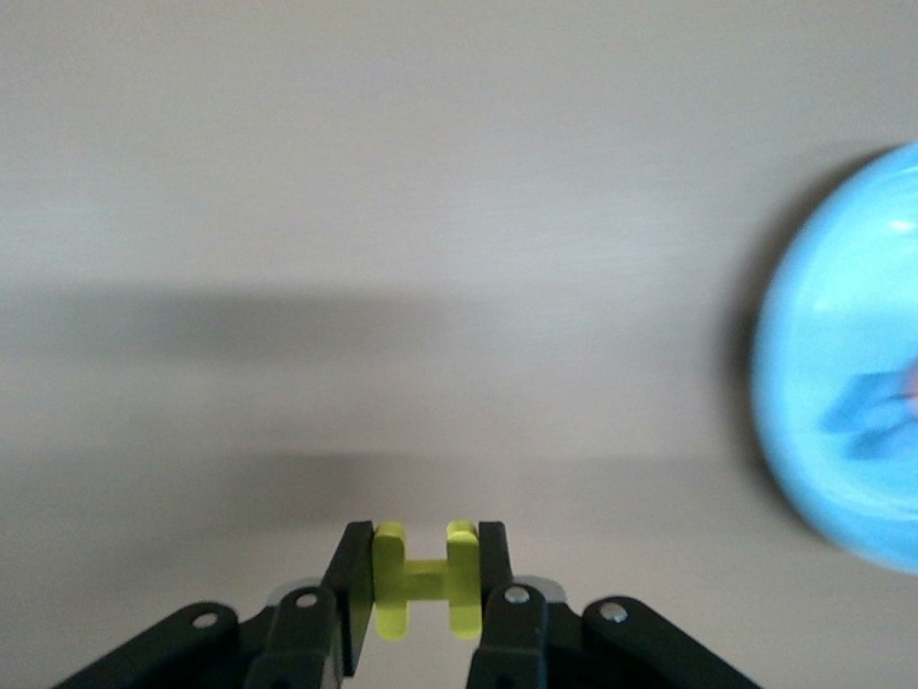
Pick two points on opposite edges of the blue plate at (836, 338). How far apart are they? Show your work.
Real span ≈ 15.4 cm
Opposite edges: (835, 193), (835, 541)
Apparent span = 541 − 193 = 348 px
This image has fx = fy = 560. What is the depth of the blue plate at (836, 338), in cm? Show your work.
Depth = focal length × real span ÷ apparent span = 560 × 15.4 ÷ 348 = 24.8 cm
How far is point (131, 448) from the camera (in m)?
0.242
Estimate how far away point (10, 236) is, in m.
0.230
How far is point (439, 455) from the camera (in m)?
0.252
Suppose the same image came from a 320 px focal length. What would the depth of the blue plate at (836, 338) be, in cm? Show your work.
Depth = focal length × real span ÷ apparent span = 320 × 15.4 ÷ 348 = 14.2 cm
